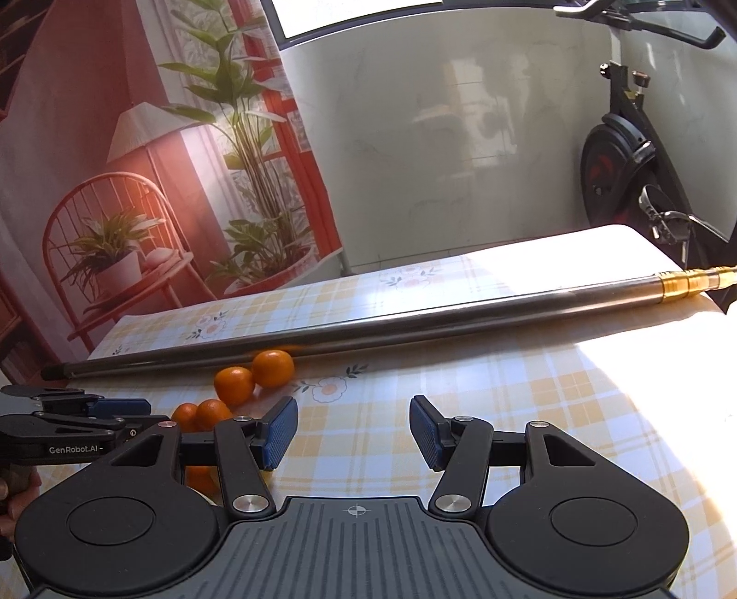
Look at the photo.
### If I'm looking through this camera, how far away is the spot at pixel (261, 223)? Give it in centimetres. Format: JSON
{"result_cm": 103.2}

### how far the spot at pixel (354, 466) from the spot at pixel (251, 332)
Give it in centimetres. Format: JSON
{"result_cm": 23.4}

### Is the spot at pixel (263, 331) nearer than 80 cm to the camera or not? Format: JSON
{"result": true}

